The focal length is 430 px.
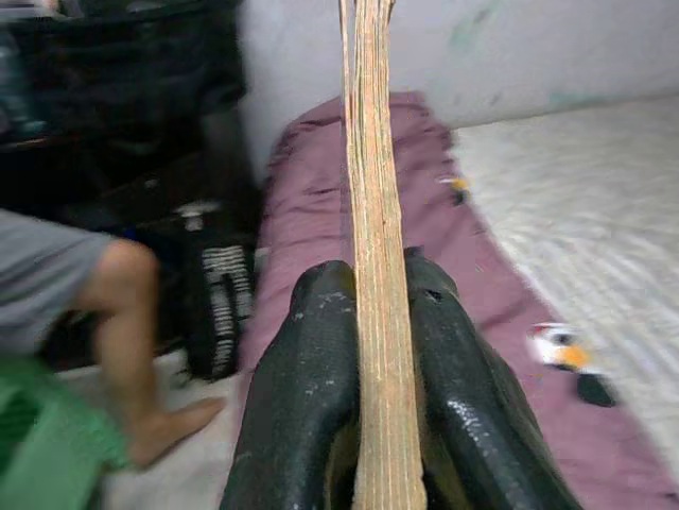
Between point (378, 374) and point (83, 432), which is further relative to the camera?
point (83, 432)

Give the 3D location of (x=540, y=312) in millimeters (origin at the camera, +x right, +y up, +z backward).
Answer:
(277, -80, -599)

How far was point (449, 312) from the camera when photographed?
0.069 meters

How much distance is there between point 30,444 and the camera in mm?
764

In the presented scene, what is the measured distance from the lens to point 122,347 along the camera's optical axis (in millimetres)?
840

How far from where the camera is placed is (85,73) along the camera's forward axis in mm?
893

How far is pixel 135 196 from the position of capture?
1041 millimetres

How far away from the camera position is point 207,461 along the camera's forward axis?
950 mm

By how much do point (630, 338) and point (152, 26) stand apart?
98.7 centimetres

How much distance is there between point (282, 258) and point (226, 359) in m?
0.425

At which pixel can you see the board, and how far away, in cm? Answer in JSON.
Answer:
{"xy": [370, 213], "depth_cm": 8.4}

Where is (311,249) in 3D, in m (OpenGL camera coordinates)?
(-0.057, 0.012, -0.828)

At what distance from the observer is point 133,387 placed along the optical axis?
86.0 cm

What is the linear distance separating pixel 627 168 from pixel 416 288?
1.091 metres

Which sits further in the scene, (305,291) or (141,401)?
(141,401)

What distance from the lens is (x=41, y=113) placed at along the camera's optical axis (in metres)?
0.947

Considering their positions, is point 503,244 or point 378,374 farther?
point 503,244

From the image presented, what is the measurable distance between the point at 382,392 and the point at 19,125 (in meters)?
1.318
